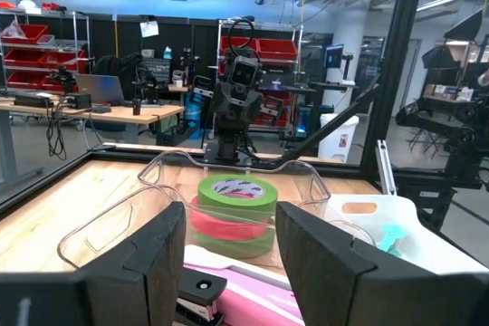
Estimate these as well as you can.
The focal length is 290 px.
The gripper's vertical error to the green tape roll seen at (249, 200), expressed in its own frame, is 13 cm down.
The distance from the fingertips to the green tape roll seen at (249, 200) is 30 cm.
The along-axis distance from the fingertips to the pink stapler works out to 13 cm.
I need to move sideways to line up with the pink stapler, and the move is 4 cm to the right.
